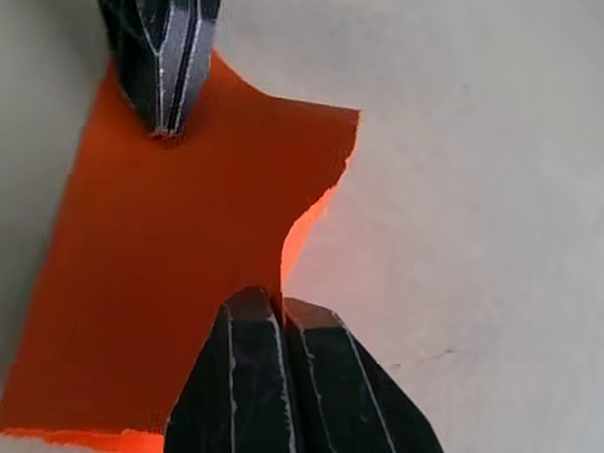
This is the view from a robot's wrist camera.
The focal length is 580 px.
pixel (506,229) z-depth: 18.5 cm
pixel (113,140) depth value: 13.5 cm
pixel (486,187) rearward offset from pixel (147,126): 5.5 cm
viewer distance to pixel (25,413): 9.6 cm
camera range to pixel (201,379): 6.9 cm
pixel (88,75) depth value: 14.4 cm
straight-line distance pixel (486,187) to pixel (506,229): 1.5 cm
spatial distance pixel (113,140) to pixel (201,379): 8.3 cm
